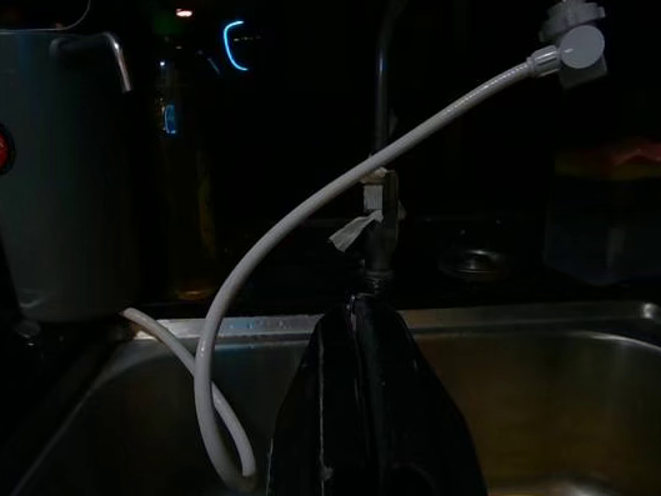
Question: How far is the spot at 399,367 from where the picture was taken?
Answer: 78mm

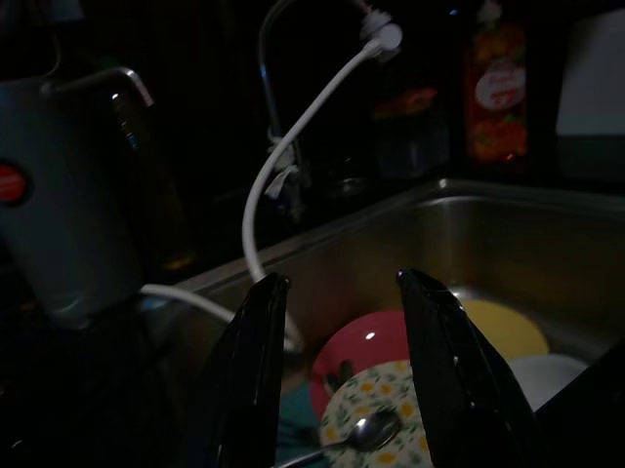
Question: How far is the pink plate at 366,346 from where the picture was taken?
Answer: 586mm

